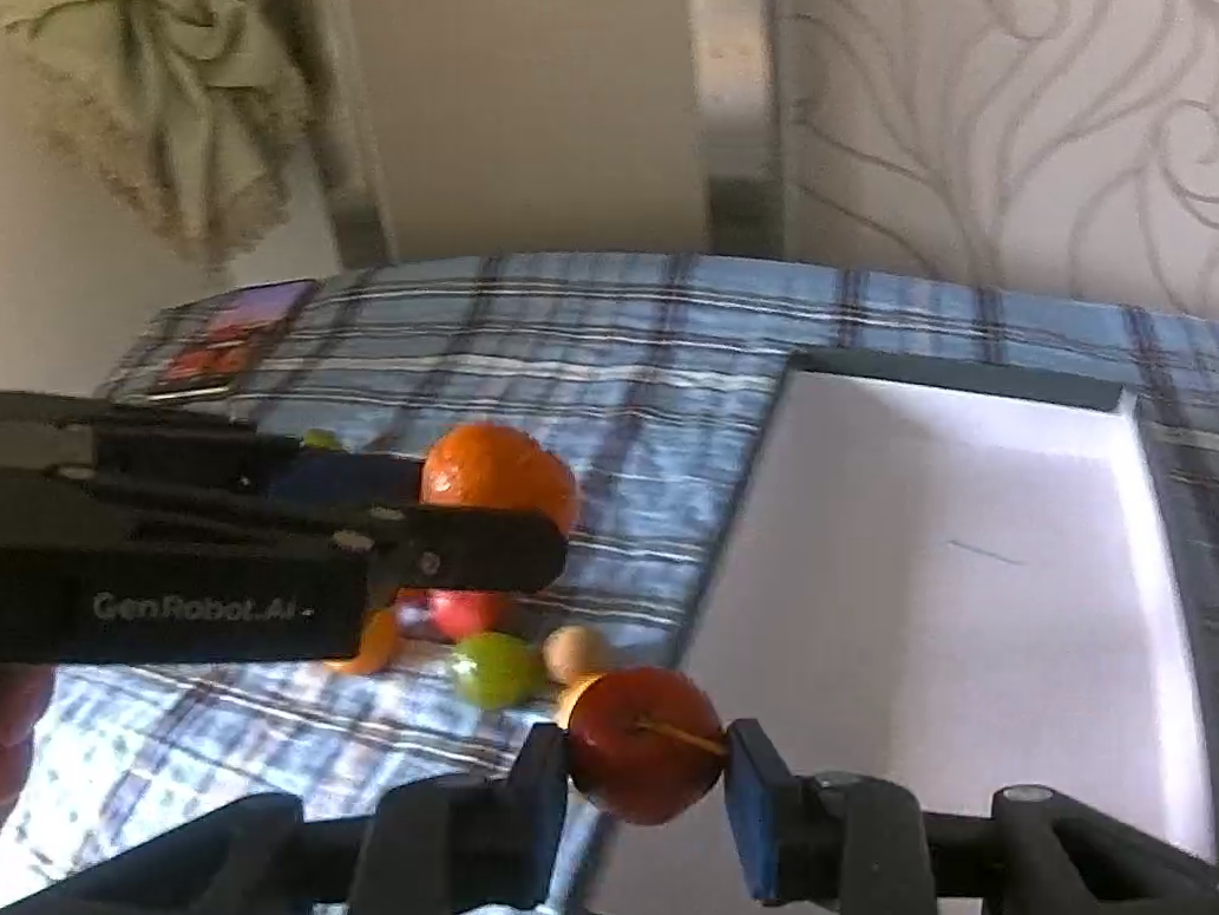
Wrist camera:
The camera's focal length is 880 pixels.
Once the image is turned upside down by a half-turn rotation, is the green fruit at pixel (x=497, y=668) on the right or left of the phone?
left

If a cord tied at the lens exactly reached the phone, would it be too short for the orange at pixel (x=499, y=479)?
no

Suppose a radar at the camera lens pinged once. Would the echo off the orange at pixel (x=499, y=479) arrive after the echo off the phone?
no

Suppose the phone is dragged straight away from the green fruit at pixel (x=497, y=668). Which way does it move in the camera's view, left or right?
left

